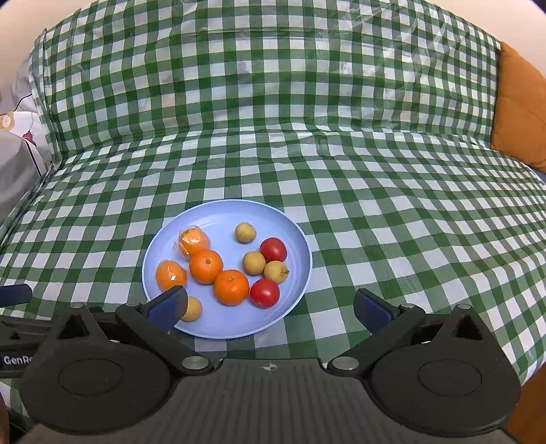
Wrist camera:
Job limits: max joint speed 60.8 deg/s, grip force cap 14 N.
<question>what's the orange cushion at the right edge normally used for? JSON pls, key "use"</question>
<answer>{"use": "leaning or resting on"}</answer>
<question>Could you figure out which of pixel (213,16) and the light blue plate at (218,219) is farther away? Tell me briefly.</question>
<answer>Pixel (213,16) is the farther one.</answer>
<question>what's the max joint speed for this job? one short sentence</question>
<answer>The max joint speed is 60.8 deg/s.</answer>
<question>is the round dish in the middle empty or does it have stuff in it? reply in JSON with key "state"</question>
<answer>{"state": "has stuff in it"}</answer>
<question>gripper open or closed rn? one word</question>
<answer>Open</answer>
